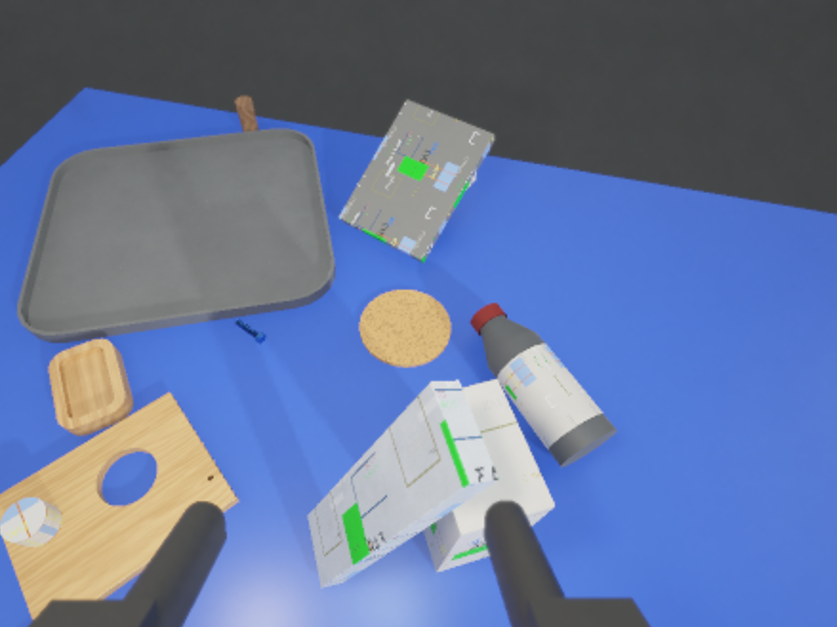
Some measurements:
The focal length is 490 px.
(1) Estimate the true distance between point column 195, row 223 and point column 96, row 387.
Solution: Approx. 20.5 cm
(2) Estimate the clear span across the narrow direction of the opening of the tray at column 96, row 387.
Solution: Approx. 3.7 cm
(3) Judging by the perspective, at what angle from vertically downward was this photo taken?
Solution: Approx. 36°
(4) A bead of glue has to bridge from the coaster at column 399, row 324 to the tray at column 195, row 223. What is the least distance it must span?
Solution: Approx. 4.4 cm
